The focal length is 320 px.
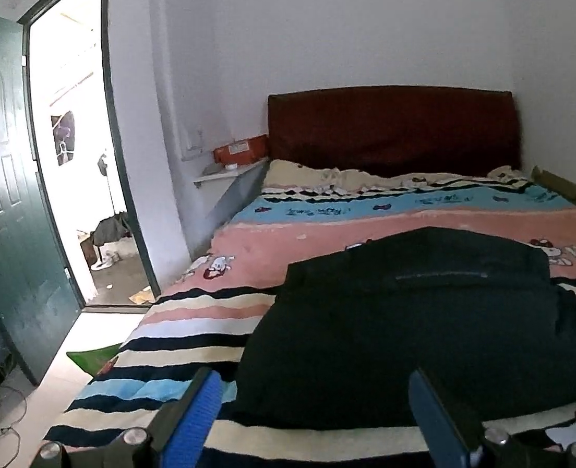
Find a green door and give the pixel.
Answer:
(2, 242)

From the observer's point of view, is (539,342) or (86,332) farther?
(86,332)

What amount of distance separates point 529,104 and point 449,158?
62.4 centimetres

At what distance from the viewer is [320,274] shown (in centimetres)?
48.6

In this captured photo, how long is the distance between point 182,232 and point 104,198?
5.573 ft

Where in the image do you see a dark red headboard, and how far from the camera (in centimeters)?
(393, 128), 164.1 centimeters

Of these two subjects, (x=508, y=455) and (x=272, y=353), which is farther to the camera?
(x=272, y=353)

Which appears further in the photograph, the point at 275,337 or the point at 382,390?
the point at 275,337

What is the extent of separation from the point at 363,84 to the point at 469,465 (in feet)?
6.38

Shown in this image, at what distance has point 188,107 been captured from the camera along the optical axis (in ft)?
4.85

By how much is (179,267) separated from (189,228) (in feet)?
0.68

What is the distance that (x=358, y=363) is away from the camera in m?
0.30

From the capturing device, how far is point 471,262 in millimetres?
372

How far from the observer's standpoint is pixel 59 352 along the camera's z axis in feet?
4.64

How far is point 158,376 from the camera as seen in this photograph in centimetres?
47.1

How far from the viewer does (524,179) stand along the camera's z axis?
132.8 centimetres

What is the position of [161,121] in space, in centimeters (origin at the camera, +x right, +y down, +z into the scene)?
(-56.3, -51.5, 129.1)

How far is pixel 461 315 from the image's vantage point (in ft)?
1.02

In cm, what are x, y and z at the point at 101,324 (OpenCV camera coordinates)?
(-115.8, 50.2, 166.4)
